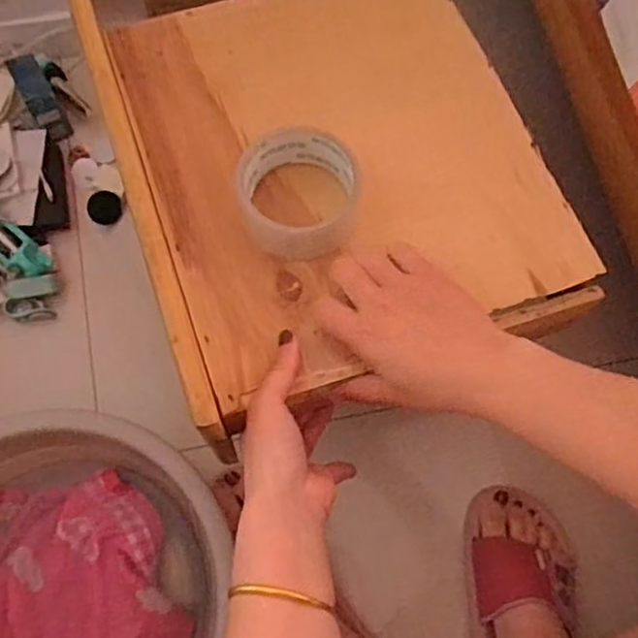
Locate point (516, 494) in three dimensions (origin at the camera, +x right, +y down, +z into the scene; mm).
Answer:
(195, 174, 648)

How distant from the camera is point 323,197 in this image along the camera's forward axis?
0.499m

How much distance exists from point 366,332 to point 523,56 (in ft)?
1.572

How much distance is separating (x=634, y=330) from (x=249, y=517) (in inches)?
16.23

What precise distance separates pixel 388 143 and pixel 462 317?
7.00 inches

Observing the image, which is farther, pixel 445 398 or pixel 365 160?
pixel 365 160

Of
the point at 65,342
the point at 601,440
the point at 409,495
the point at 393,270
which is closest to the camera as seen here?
the point at 601,440

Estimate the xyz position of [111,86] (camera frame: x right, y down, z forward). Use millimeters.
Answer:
(-149, -167, 472)

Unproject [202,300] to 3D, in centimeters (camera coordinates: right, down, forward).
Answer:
(-8.5, -1.4, 47.9)

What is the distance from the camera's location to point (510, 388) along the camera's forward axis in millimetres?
368

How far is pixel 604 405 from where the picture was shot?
334mm

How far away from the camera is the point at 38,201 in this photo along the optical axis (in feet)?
2.389

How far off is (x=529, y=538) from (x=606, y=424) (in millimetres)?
346

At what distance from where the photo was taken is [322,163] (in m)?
0.507

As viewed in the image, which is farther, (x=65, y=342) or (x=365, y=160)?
(x=65, y=342)

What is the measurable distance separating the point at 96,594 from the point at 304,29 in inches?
21.17

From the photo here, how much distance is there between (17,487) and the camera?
62.7 centimetres

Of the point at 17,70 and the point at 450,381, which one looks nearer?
the point at 450,381

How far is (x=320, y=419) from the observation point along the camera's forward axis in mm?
525

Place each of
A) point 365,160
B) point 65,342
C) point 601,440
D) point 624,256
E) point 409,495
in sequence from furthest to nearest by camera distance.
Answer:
point 409,495, point 65,342, point 624,256, point 365,160, point 601,440

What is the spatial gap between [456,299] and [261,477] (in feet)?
0.543

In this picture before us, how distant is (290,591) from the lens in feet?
1.142

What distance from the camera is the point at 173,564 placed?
61.6 cm
